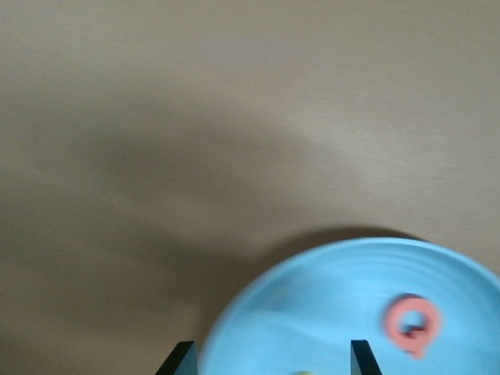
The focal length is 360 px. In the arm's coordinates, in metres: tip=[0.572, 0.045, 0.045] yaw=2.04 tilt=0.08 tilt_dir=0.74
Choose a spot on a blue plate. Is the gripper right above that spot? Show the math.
Blue plate: pixel (293, 322)
Where the gripper would land: (275, 311)
Offset right in the picture: about 0.010 m
Offset up in the picture: about -0.009 m
Picture right, in the arm's axes = (cos(yaw), sin(yaw)) = (cos(2.04), sin(2.04)) = (-0.452, 0.892)
Picture up, in the arm's axes = (-sin(yaw), cos(yaw)) = (-0.892, -0.452)
Move = offset right * picture right + offset up * picture up = 0.010 * (-0.452, 0.892) + (-0.009) * (-0.892, -0.452) = (0.004, 0.013) m
Goal = tip + move = (0.572, 0.045) + (0.004, 0.013) = (0.576, 0.058) m
Distance to move = sqrt(0.004^2 + 0.013^2) = 0.014 m
Lined up (within 0.02 m)? 0.014 < 0.02, so yes
